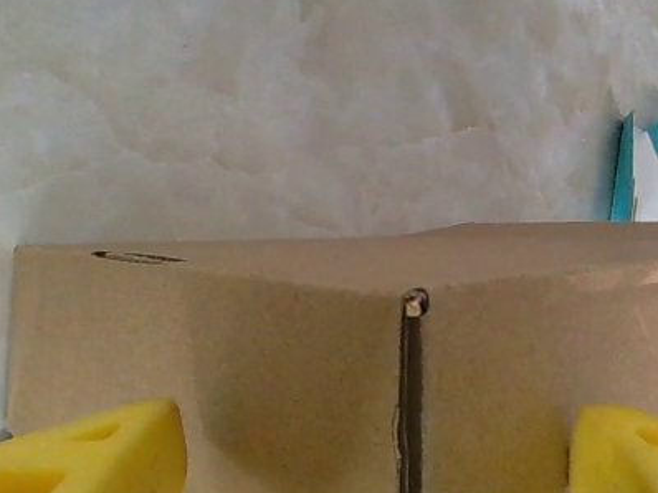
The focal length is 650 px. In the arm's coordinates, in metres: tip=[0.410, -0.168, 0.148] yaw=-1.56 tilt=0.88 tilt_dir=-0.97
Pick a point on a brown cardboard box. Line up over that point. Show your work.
Brown cardboard box: pixel (379, 427)
Spot straight below the gripper: (376, 435)
Error right in the image ≈ -0.010 m
Error up in the image ≈ 0.007 m
Image right, in the arm's axes = (cos(yaw), sin(yaw)) = (cos(-1.56), sin(-1.56)) = (0.011, -1.000)
Image up, in the arm's axes = (-sin(yaw), cos(yaw)) = (1.000, 0.011)
Move = error right × image right + error up × image up = -0.010 × (0.011, -1.000) + 0.007 × (1.000, 0.011) = (0.007, 0.010) m
Target = tip + move = (0.410, -0.168) + (0.007, 0.010) = (0.417, -0.158) m
Distance to move = √(0.007² + 0.010²) = 0.012 m
Lined up before the move (within 0.02 m)? 0.012 < 0.02, so yes
